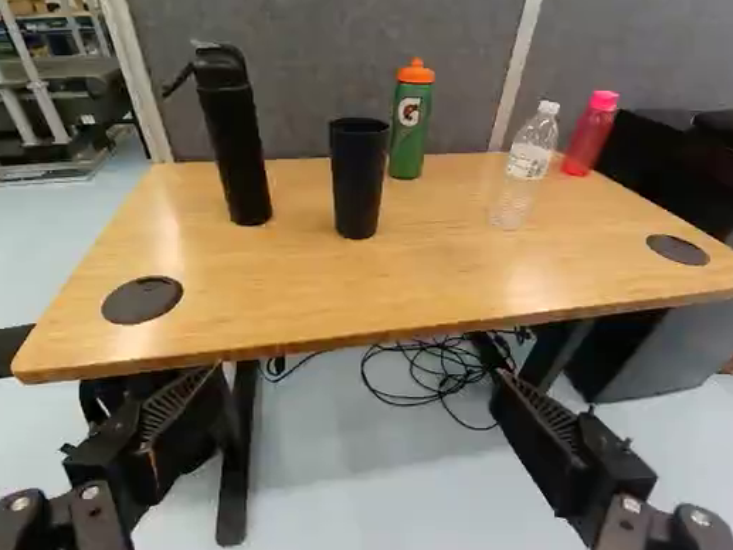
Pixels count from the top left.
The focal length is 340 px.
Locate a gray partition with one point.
(329, 14)
